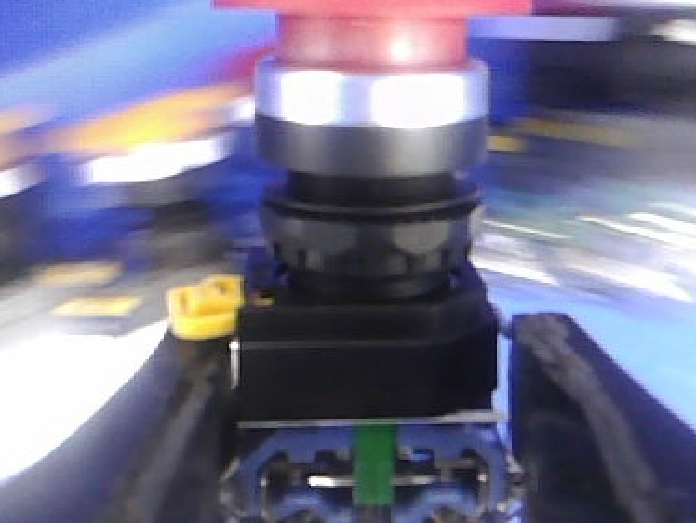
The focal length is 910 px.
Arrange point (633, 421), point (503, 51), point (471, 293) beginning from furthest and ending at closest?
1. point (503, 51)
2. point (471, 293)
3. point (633, 421)

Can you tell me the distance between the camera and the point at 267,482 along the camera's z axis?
4.33 inches

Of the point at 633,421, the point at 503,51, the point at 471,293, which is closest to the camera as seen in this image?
the point at 633,421

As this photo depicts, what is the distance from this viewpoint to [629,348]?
26.0 centimetres

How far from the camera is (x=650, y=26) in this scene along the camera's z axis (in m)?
0.218

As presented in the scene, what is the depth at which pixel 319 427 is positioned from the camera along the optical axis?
0.356 ft

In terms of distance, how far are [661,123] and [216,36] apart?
0.384ft

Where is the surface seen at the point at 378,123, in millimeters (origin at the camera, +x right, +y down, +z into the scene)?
(3, -15, 98)

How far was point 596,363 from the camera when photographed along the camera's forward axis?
101 mm

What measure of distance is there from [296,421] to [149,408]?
2.0 cm

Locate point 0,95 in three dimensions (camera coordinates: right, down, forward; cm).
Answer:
(-9.1, -4.4, 24.0)

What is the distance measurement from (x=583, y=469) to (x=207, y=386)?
0.039 metres

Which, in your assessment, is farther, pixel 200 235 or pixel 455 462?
pixel 200 235

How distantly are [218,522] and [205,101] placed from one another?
133mm

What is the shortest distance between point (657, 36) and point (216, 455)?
164 mm

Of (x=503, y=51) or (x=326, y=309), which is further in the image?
(x=503, y=51)

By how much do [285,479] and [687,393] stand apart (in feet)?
0.598

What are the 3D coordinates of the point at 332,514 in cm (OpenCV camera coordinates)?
(-0.2, 2.9, 11.1)

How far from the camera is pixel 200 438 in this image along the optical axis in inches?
3.75

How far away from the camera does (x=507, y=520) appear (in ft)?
0.371

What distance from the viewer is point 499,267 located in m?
0.224

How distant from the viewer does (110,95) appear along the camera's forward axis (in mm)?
241

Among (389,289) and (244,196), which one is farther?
(244,196)
